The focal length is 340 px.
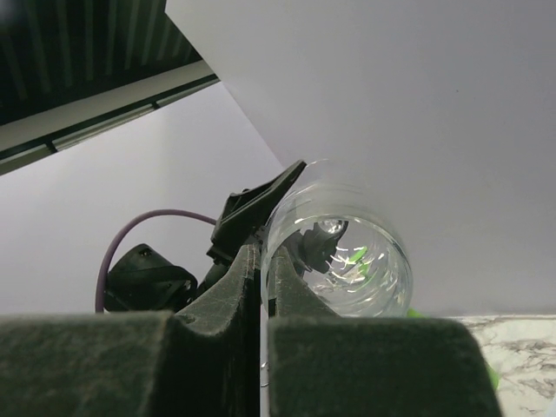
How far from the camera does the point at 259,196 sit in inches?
12.02

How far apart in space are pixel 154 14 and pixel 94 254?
213.7cm

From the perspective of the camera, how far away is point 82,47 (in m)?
2.148

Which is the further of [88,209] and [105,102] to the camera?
[105,102]

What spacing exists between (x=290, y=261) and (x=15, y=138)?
2830 mm

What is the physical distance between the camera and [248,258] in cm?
12.5

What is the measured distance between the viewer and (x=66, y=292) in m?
0.730

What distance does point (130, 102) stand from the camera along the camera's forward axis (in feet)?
8.862

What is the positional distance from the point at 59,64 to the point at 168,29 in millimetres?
802

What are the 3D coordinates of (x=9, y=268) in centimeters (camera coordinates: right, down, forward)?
(-56.4, 12.0, 69.8)

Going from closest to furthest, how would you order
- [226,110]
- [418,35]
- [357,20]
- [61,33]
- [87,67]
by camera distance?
[418,35], [357,20], [226,110], [61,33], [87,67]

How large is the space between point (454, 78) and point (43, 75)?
247.1cm

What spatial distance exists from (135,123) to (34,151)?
190.1cm

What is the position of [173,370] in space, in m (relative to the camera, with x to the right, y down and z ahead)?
(-0.012, 0.018, 0.039)

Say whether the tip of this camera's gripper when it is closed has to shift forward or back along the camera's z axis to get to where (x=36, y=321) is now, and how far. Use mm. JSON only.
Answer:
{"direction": "back", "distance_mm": 115}

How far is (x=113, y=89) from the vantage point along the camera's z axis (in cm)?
267.8

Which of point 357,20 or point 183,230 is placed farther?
point 183,230

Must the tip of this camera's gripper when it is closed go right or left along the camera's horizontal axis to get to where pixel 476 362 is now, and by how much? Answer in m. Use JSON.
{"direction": "right", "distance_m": 0.024}

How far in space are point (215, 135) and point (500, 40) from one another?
0.716 meters

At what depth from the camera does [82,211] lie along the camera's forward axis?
787mm

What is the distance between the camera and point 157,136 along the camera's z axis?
3.006 ft

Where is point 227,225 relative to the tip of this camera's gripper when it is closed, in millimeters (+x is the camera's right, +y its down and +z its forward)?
(-42, -7, 157)

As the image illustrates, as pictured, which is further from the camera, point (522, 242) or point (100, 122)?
point (100, 122)

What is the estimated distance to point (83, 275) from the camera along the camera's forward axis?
75.3 cm

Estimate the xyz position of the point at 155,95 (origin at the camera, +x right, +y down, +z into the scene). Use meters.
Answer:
(-1.039, -0.965, 2.818)

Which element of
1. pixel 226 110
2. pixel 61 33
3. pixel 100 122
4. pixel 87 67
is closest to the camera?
pixel 226 110

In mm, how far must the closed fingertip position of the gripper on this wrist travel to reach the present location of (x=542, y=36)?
560
